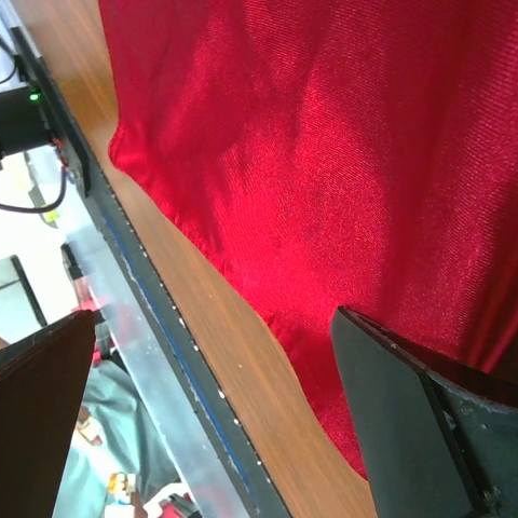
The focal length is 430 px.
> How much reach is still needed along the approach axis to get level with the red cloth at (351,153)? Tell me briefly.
Roughly 1.3 centimetres.
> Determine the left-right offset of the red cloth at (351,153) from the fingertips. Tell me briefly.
Probably 3.7 centimetres right.
